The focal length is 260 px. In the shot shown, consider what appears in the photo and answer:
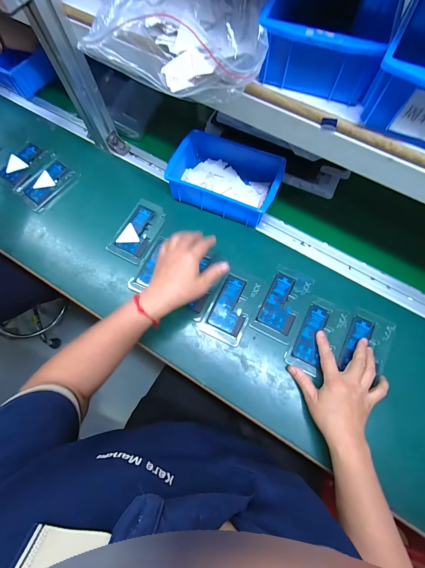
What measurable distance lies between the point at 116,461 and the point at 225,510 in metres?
0.101

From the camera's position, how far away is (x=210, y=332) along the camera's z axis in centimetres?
45.7

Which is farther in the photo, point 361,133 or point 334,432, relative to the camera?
point 334,432

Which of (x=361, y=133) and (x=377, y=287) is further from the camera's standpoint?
(x=377, y=287)

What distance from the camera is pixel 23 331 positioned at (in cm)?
122.0

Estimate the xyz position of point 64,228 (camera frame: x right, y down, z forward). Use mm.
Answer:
(-297, -111, 528)

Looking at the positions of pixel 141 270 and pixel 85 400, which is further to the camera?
pixel 141 270

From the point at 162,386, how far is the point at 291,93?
553 millimetres

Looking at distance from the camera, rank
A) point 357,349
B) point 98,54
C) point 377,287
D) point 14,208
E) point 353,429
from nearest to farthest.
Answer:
point 98,54 < point 353,429 < point 357,349 < point 377,287 < point 14,208

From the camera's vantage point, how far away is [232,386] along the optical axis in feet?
1.421

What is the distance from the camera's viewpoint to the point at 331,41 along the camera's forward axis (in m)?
0.256

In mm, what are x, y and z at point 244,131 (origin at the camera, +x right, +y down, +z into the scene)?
(67, -316, 548)

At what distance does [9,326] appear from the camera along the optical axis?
1.172 meters

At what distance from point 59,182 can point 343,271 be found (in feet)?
1.972

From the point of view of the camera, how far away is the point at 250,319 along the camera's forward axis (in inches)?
18.04

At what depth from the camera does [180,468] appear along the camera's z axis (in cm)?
25.3

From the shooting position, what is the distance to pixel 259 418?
1.363ft

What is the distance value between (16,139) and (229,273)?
1.878ft

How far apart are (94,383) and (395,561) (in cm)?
43.3

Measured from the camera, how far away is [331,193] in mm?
539

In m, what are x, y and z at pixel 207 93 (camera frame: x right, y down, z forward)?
(-0.006, -0.232, 0.321)

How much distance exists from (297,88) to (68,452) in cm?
45.2

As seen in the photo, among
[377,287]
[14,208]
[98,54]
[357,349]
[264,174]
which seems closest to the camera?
[98,54]
